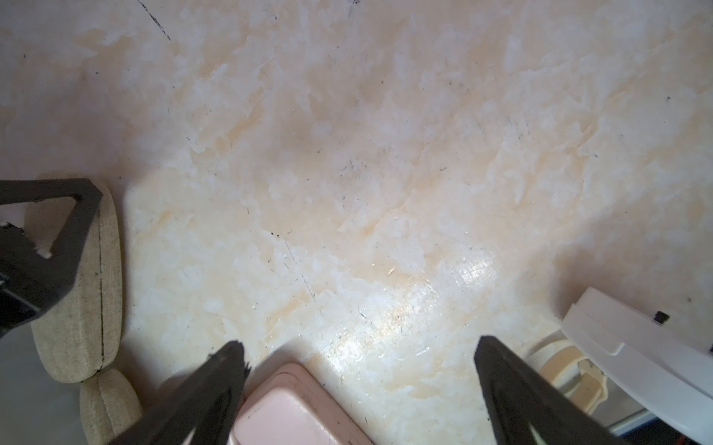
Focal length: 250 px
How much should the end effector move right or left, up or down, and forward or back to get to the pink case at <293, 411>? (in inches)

2.1 inches left, 5.3 inches down, 2.1 inches forward

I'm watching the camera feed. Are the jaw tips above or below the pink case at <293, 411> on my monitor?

above

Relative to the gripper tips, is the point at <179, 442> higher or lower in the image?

lower

